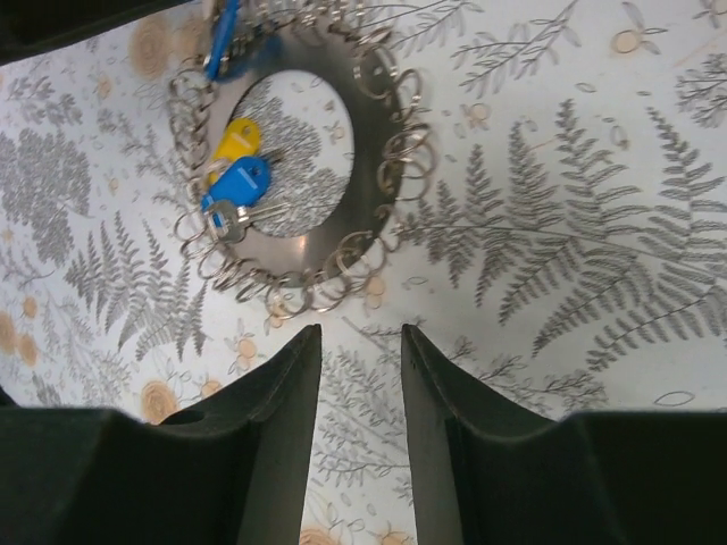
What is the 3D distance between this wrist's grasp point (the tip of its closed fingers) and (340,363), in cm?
8.8

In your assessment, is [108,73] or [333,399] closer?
[333,399]

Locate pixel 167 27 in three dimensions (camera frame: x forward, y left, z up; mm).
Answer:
(269, 120, 152)

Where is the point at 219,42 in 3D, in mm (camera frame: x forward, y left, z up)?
(231, 75, 123)

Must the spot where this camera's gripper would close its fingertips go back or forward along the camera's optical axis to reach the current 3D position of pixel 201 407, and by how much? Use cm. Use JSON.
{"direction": "back", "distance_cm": 6.9}

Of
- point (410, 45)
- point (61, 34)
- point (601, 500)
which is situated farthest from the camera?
point (410, 45)

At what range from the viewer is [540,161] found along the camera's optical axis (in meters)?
0.177

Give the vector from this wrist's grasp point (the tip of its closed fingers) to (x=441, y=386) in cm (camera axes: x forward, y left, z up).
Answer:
(-5.8, -1.7, -0.3)

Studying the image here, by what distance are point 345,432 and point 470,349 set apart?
0.084m

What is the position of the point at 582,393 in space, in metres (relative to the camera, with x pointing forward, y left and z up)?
(0.178, -0.088, -0.047)

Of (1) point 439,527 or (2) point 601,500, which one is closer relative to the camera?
(2) point 601,500

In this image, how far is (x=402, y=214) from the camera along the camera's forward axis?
0.208 m

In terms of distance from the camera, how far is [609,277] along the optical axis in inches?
6.67

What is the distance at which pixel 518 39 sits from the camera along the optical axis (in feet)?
0.580

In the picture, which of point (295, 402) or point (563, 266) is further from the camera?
point (563, 266)

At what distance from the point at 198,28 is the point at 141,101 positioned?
2.51 inches

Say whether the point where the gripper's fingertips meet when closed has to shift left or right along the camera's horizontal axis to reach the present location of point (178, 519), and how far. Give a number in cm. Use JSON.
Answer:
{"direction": "left", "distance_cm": 1.8}

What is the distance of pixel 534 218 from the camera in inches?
7.10

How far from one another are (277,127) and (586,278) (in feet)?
0.549

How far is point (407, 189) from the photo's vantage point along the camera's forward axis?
20.5 centimetres

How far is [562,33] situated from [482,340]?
0.126m

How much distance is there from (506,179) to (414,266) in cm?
5.5

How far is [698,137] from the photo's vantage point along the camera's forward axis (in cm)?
15.3

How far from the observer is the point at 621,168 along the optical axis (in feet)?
0.539

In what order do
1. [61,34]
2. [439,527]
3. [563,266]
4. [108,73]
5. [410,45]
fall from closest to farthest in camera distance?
[439,527], [61,34], [563,266], [410,45], [108,73]

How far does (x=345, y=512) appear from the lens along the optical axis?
240mm
